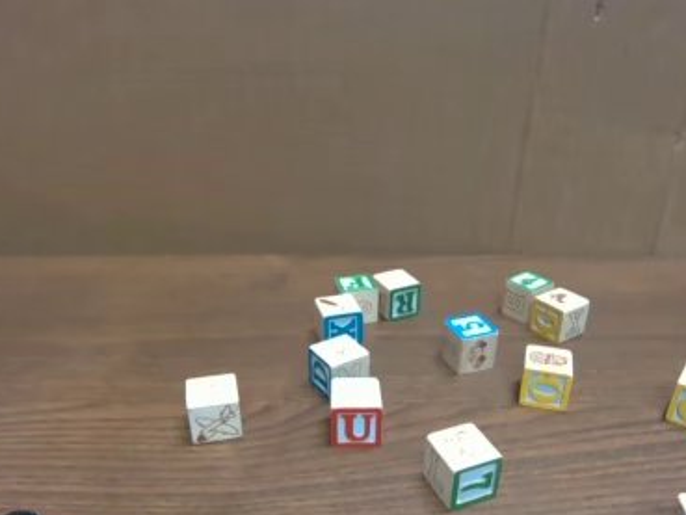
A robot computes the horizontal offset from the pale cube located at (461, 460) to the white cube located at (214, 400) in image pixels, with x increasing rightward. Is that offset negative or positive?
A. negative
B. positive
A
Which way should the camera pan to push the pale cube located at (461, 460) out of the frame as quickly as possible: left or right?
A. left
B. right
A
